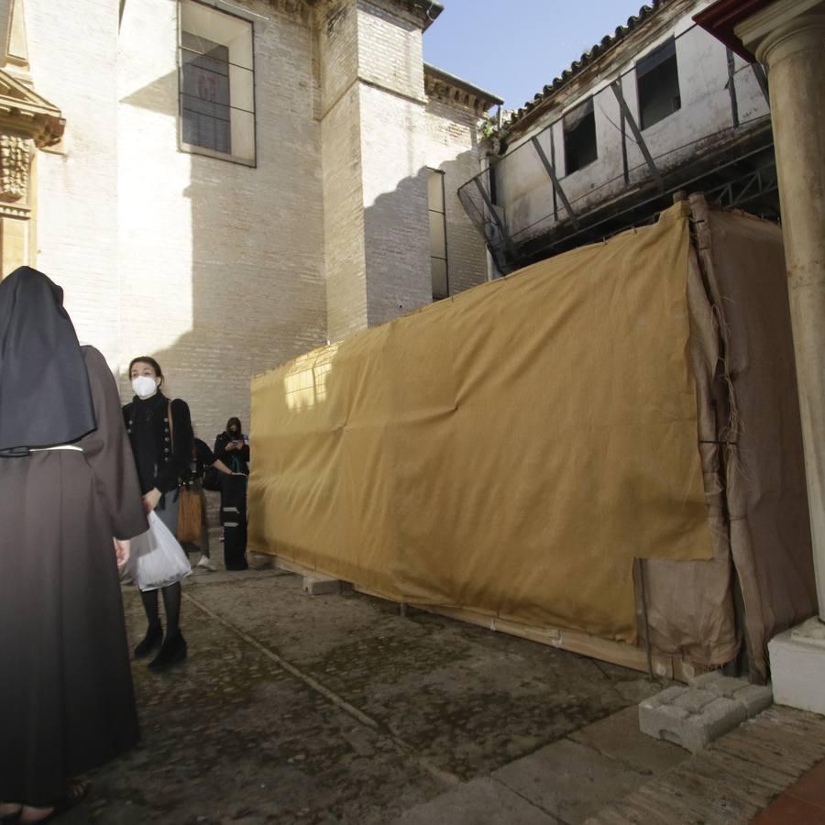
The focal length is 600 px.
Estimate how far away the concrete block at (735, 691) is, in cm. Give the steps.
Edge pixels: (707, 673), (767, 708)
True size ≈ 29.6 cm
Size in pixels = √((767 − 707)² + (708 − 673)²) = 69 px
Distance = focal length × true size ÷ size in pixels = 600 × 29.6 ÷ 69 = 257.4 cm
